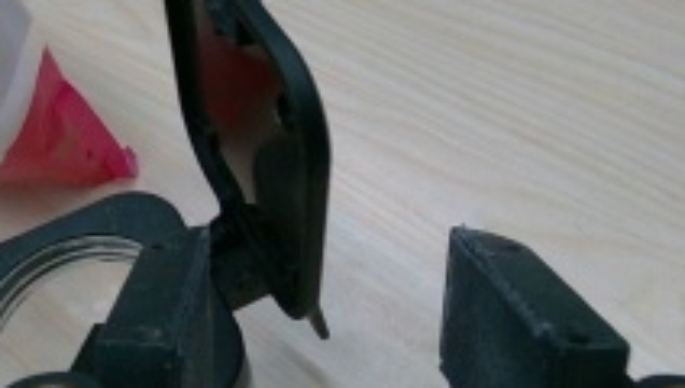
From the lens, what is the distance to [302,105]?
11.3 cm

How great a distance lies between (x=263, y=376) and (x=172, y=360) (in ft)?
0.605

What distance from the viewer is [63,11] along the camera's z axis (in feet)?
1.256

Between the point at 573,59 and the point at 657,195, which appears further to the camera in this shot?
the point at 573,59

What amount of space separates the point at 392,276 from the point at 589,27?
0.178 meters

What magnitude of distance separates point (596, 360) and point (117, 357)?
0.050 meters

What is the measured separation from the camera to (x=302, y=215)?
0.129 meters

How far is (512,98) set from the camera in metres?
0.336

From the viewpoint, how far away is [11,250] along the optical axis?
185 mm

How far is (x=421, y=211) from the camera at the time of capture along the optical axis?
11.62 inches

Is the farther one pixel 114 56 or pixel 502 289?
pixel 114 56

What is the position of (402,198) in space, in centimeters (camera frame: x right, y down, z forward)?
(2.4, 0.3, 30.0)

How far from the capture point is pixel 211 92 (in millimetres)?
160

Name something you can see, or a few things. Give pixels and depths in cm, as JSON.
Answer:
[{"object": "raised lid", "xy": [250, 108], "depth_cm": 13.7}]

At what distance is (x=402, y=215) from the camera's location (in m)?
0.294

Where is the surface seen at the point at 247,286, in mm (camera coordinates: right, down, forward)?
(-25, 24, 180)

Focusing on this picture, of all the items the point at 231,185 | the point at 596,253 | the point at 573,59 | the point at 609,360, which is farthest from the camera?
the point at 573,59

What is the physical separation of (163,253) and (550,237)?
22.0 centimetres
